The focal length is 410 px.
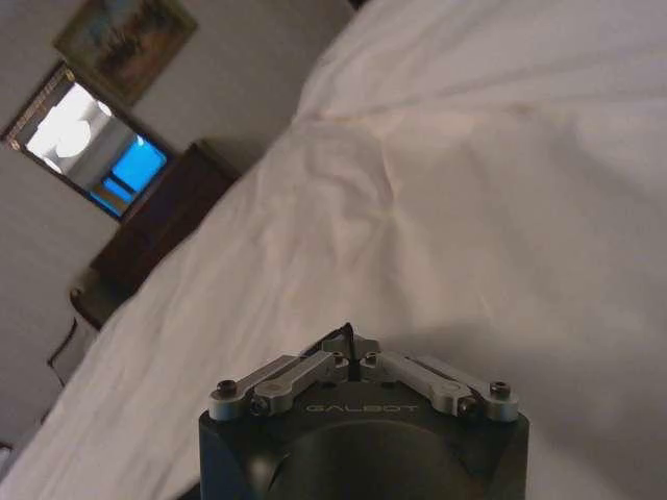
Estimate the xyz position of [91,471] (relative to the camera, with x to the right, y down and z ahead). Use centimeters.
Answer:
(-29.3, 26.9, 49.6)

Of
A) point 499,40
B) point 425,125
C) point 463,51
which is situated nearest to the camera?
point 499,40

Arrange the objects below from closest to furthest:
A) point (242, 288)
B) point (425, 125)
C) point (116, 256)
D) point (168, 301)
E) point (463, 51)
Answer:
point (463, 51)
point (425, 125)
point (242, 288)
point (168, 301)
point (116, 256)

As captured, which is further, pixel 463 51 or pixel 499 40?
pixel 463 51

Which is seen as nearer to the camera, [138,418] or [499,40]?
[499,40]

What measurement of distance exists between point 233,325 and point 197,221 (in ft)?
8.29

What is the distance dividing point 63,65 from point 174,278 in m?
2.70

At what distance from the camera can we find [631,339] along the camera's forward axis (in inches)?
5.90

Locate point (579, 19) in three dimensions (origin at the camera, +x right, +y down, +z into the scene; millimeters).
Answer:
(133, -125, 215)

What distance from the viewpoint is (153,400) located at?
50.5 cm

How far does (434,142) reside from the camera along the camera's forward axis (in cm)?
44.0

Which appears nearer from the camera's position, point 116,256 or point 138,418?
point 138,418

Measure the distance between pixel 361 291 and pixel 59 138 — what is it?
134.33 inches

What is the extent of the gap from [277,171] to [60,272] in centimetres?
317.7

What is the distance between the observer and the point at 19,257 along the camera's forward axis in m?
3.12

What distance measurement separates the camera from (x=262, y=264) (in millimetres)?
563

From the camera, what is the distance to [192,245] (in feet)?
3.96

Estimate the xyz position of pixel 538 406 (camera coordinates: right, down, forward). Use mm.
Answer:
(82, 61, 159)

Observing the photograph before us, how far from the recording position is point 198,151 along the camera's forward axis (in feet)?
9.01

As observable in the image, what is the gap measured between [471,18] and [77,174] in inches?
133.07

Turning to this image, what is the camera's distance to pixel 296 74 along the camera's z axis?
3.16m

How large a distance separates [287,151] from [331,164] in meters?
0.29

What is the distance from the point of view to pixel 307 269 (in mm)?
433
